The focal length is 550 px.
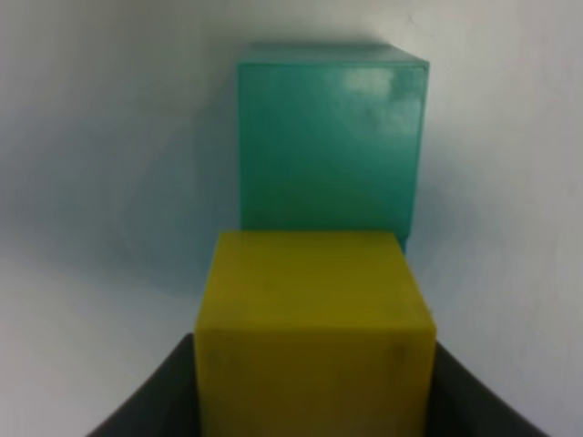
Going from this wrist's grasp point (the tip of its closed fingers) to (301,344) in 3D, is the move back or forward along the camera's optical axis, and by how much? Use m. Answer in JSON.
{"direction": "back", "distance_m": 0.025}

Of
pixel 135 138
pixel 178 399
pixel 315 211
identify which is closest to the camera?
pixel 178 399

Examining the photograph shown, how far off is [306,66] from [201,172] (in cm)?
5.7

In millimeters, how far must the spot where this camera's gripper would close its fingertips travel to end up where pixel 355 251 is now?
26

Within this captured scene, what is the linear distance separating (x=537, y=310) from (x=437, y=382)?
0.105 metres

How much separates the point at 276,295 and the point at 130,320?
0.316 ft

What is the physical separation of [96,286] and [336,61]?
0.359 ft

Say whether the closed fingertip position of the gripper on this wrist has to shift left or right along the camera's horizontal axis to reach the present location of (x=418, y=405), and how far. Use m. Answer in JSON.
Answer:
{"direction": "right", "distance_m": 0.019}

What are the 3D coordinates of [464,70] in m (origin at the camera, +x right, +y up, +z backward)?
(0.047, 0.043, -0.157)

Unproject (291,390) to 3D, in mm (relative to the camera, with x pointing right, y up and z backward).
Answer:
(-1, -31, -102)

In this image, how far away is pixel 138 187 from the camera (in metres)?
0.167

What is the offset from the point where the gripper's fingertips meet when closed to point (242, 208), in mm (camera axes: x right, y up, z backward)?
(-16, 34, -10)

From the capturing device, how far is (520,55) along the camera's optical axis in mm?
155

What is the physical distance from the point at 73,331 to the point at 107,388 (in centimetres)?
2.5

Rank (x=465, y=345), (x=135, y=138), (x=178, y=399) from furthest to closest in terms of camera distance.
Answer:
(x=465, y=345) → (x=135, y=138) → (x=178, y=399)

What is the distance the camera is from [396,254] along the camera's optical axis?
0.127 meters

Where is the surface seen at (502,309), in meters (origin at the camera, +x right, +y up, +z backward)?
(0.070, -0.030, -0.189)

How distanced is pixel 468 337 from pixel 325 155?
0.328ft

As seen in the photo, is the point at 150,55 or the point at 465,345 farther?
the point at 465,345

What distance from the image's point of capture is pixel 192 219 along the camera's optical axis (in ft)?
0.565

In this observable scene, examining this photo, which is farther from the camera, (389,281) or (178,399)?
(389,281)

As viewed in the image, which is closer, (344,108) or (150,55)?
(344,108)

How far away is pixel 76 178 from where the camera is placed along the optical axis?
0.165m

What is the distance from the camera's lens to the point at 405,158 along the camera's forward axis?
12.9 cm

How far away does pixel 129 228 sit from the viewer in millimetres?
172

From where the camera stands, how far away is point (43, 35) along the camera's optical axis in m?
0.149

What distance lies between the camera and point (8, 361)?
19.1cm
